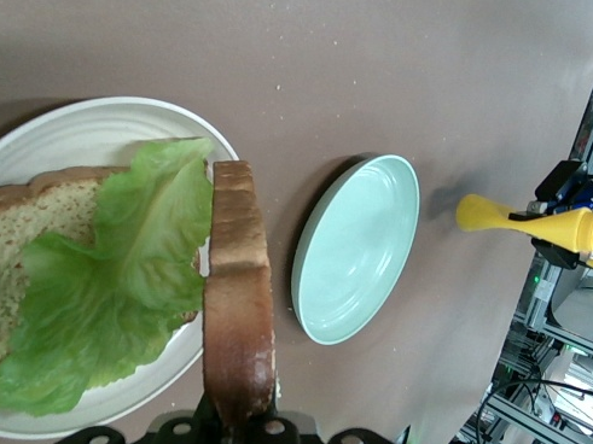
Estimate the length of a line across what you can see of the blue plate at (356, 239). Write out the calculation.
Physical size ≈ 19.7 cm
Opposite edges: (314, 339), (393, 156)
Size in pixels = sqrt((393 - 314)^2 + (339 - 156)^2) = 199 px
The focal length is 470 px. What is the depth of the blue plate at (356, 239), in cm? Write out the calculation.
Distance from the camera = focal length * physical size / size in pixels = 470 * 19.7 / 199 = 46.5 cm
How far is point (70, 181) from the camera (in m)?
0.233
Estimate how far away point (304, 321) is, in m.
0.447
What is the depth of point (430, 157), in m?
0.576
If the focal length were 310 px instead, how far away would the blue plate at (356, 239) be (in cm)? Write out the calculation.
Distance from the camera = focal length * physical size / size in pixels = 310 * 19.7 / 199 = 30.7 cm
